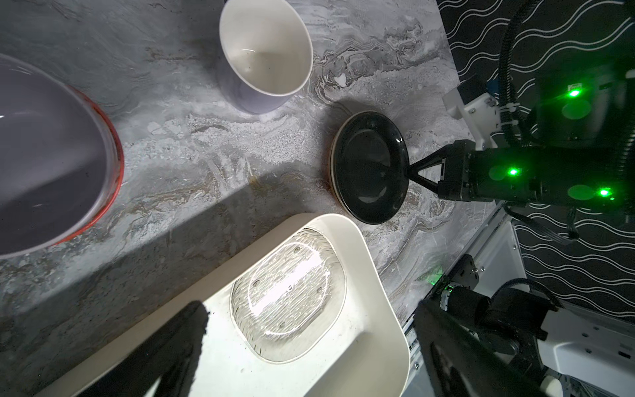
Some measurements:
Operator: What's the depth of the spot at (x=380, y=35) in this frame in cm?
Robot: ~37.4 centimetres
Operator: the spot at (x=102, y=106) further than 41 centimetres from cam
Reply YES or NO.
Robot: NO
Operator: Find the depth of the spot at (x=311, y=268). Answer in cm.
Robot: ~30.9 centimetres
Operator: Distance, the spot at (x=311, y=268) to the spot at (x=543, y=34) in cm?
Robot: ~54.3 centimetres
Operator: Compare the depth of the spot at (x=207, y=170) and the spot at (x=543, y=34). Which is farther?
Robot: the spot at (x=543, y=34)
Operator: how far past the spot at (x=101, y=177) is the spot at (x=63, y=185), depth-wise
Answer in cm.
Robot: ~2.6 centimetres
